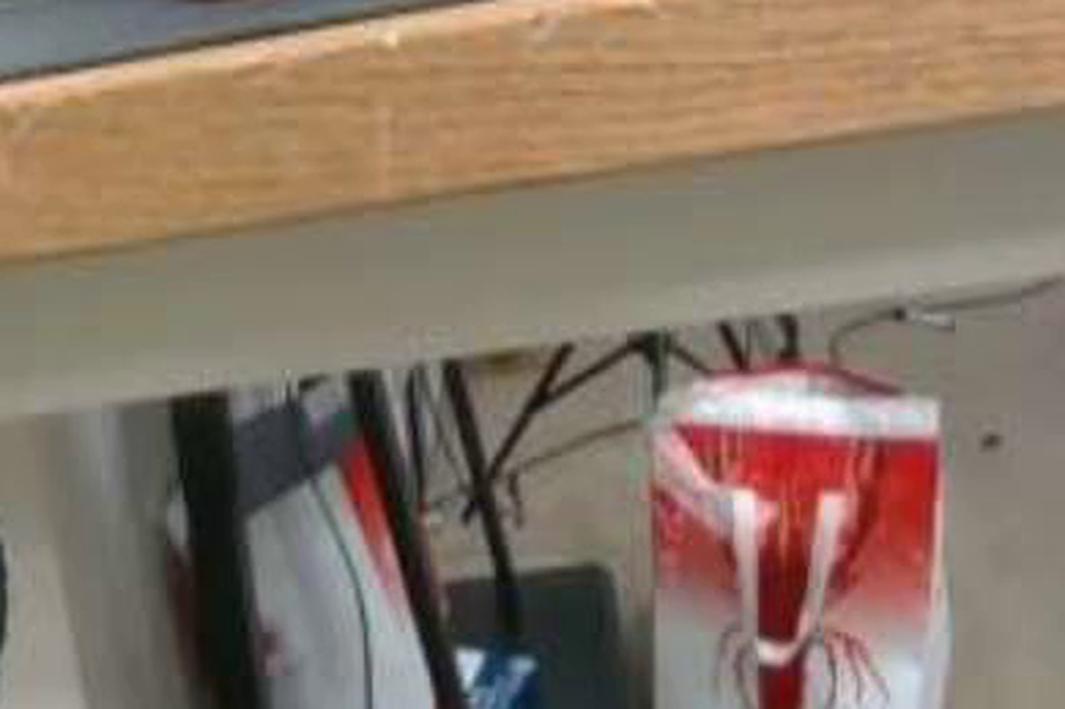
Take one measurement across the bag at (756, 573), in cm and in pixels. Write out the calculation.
Actual span: about 28.9 cm
Edges: (655, 573), (943, 573)
Apparent span = 943 - 655 = 288 px
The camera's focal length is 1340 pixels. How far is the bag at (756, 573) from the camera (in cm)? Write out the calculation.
Distance = focal length * actual span / apparent span = 1340 * 28.9 / 288 = 134.5 cm
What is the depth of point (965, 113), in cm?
24.1
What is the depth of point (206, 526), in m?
1.110
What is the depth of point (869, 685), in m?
1.383
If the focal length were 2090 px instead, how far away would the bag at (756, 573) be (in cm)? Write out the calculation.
Distance = focal length * actual span / apparent span = 2090 * 28.9 / 288 = 209.7 cm
